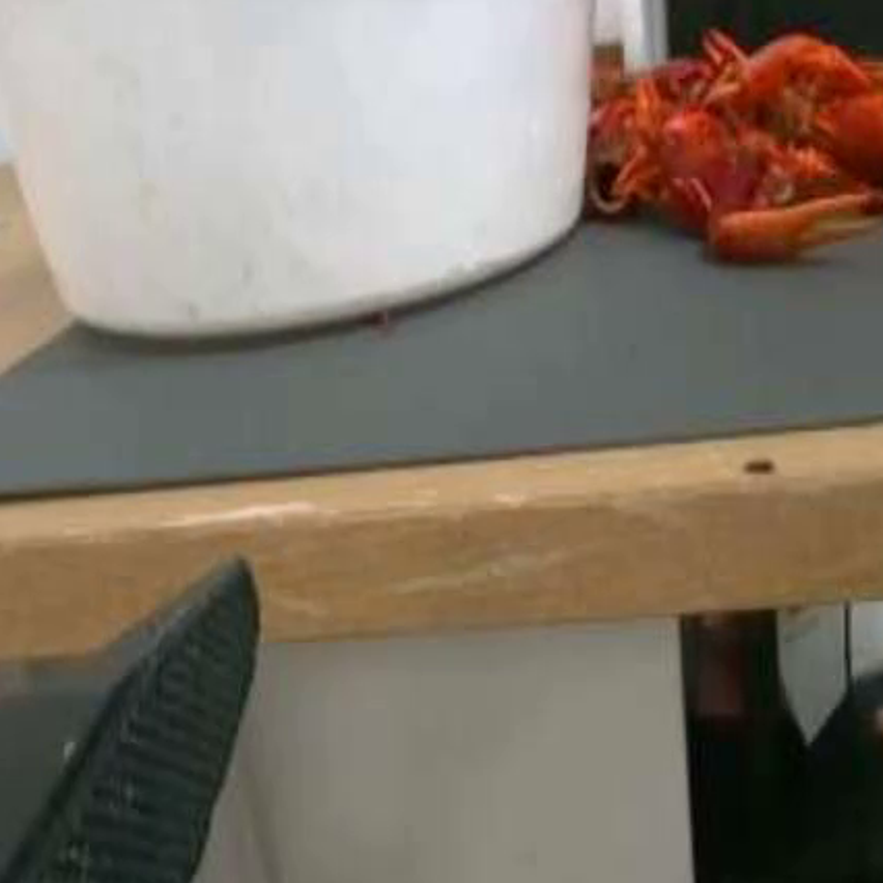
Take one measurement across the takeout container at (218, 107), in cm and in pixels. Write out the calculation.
Actual span ≈ 17.5 cm
Edge pixels: (13, 144), (589, 43)
Apparent span = √((589 − 13)² + (144 − 43)²) = 585 px
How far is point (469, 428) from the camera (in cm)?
22.5
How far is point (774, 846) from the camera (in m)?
1.163
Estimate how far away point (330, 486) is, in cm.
20.9
